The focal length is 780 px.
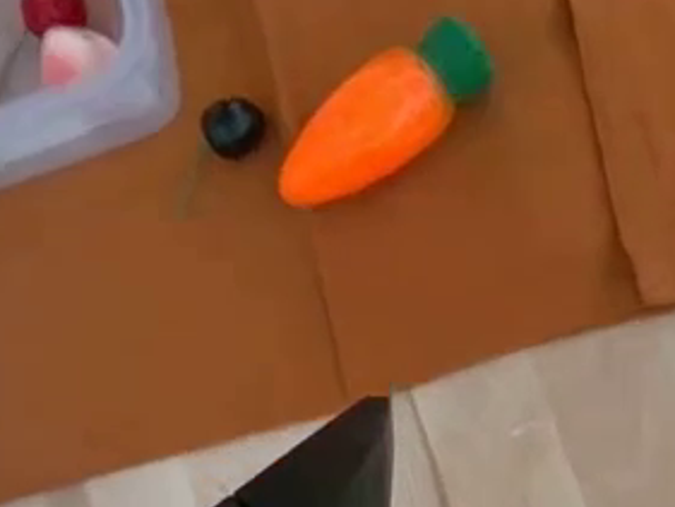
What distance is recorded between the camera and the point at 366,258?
12.14 inches

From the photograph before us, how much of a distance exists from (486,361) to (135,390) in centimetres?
13.9

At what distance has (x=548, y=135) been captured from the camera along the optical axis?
11.88 inches

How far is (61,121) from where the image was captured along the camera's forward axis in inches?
12.26

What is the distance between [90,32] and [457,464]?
0.23 meters

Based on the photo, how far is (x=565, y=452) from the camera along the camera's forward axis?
273mm

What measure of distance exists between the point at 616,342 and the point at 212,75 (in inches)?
7.92

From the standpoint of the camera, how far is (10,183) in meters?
0.36

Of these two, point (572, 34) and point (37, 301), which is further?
point (37, 301)

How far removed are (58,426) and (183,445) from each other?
0.176ft

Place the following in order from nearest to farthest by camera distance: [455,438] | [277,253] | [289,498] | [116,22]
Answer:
[289,498]
[455,438]
[277,253]
[116,22]

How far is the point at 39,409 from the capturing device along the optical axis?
13.00 inches

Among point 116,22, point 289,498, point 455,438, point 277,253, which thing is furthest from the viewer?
point 116,22

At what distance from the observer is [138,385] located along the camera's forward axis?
12.64 inches

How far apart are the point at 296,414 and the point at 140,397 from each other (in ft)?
0.21

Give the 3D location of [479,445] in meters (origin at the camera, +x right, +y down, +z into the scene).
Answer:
(0.053, 0.072, 0.283)

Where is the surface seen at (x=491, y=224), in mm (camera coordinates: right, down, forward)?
(60, -11, 300)

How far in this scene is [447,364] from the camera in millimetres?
292

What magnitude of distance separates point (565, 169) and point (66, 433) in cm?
22.2

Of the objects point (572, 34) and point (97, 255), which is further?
point (97, 255)

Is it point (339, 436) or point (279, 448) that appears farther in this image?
point (279, 448)

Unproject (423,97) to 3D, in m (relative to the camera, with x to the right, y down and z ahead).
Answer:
(0.033, -0.058, 0.292)

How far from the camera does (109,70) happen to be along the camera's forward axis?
0.29 metres
